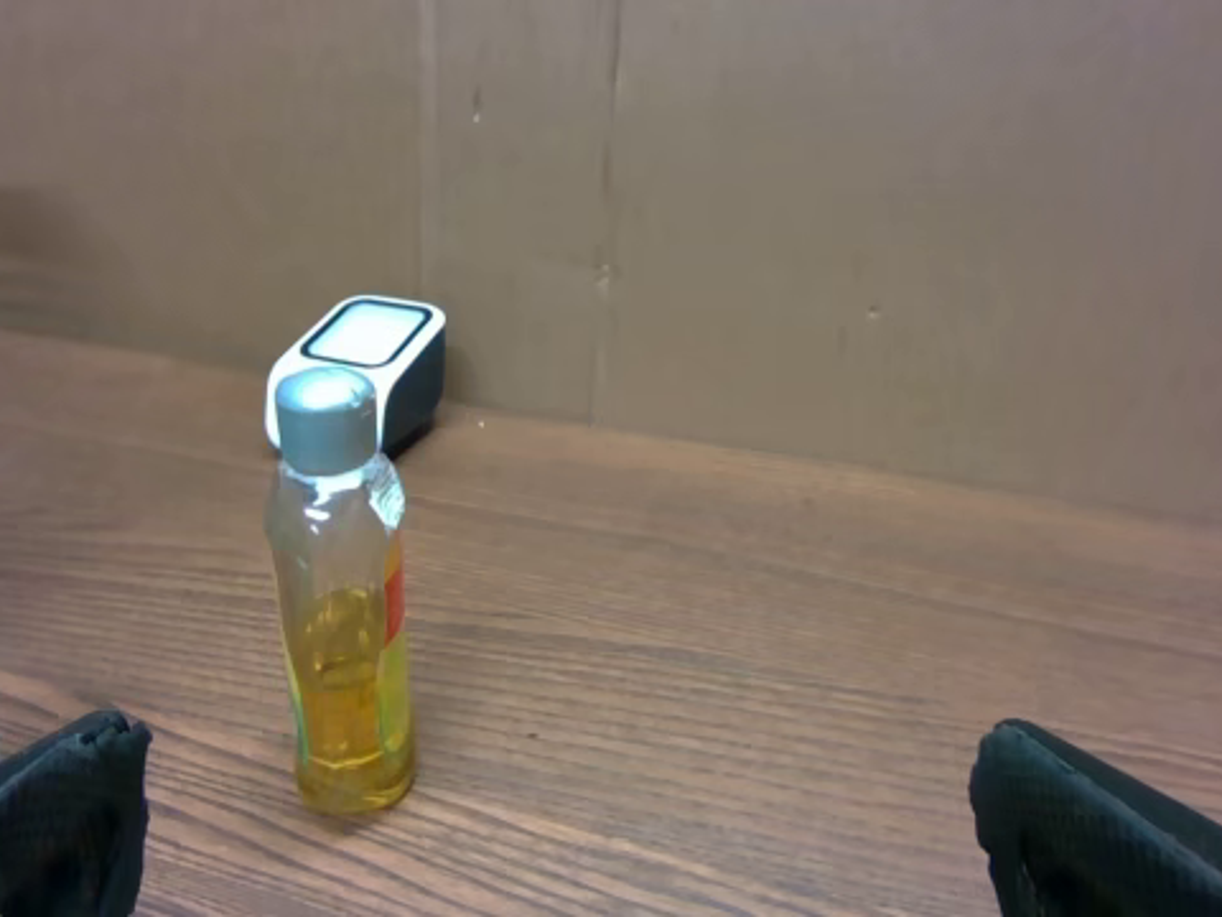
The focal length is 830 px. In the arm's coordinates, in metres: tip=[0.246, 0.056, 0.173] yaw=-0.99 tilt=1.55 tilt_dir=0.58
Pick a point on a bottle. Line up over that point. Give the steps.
Bottle: pixel (337, 505)
Spot straight below the gripper: below the picture
Error right in the picture ~ -0.074 m
Error up in the picture ~ 0.160 m
Picture right, in the arm's axes = (cos(yaw), sin(yaw)) = (cos(-0.99), sin(-0.99)) = (0.549, -0.836)
Picture up, in the arm's axes = (-sin(yaw), cos(yaw)) = (0.836, 0.549)
Move = error right * picture right + error up * picture up = -0.074 * (0.549, -0.836) + 0.160 * (0.836, 0.549) = (0.093, 0.150) m
New position = tip + move = (0.246, 0.056) + (0.093, 0.150) = (0.339, 0.206) m
Length of the move = sqrt(0.093**2 + 0.150**2) = 0.176 m
Already lined up (within 0.02 m)? 0.176 >= 0.02, so no
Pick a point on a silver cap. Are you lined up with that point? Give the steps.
Silver cap: pixel (324, 396)
Spot straight below the gripper: below the picture
Error right in the picture ~ -0.078 m
Error up in the picture ~ 0.166 m
Picture right, in the arm's axes = (cos(yaw), sin(yaw)) = (cos(-0.99), sin(-0.99)) = (0.549, -0.836)
Picture up, in the arm's axes = (-sin(yaw), cos(yaw)) = (0.836, 0.549)
Move = error right * picture right + error up * picture up = -0.078 * (0.549, -0.836) + 0.166 * (0.836, 0.549) = (0.096, 0.156) m
New position = tip + move = (0.246, 0.056) + (0.096, 0.156) = (0.342, 0.212) m
Length of the move = sqrt(0.096**2 + 0.156**2) = 0.183 m
Lined up (within 0.02 m)? 0.183 >= 0.02, so no
